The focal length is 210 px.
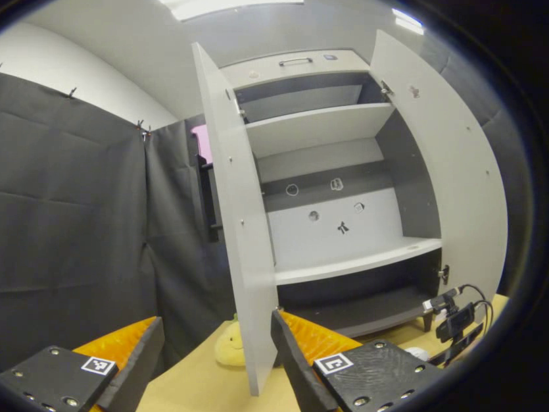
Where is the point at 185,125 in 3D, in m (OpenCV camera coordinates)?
(-0.275, -0.308, 0.602)

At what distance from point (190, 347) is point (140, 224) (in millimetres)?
465

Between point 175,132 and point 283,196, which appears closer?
point 283,196

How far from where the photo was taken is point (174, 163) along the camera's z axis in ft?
1.88

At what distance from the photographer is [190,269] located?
50.4 centimetres

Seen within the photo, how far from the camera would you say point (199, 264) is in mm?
505

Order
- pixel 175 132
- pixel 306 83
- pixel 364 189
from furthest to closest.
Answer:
pixel 175 132, pixel 364 189, pixel 306 83

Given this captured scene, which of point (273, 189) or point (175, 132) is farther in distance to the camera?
point (175, 132)

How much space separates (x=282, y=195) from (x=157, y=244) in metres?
0.39

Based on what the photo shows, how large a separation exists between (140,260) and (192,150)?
1.351 ft

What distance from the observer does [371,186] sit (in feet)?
1.29

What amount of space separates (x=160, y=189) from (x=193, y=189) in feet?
0.36

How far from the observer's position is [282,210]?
0.40 metres

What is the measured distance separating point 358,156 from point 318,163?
0.09 metres

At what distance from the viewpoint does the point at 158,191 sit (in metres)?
0.55

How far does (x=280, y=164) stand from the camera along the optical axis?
40.6 cm

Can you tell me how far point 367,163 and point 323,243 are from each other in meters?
0.20

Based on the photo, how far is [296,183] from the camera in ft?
1.33

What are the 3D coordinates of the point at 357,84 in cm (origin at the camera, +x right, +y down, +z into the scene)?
(15.6, -22.3, 27.8)

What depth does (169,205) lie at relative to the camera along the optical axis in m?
0.54

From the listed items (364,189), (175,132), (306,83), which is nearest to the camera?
(306,83)

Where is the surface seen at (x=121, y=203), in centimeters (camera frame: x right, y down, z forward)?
(-47.1, -1.5, 52.8)

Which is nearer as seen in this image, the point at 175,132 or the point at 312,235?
the point at 312,235
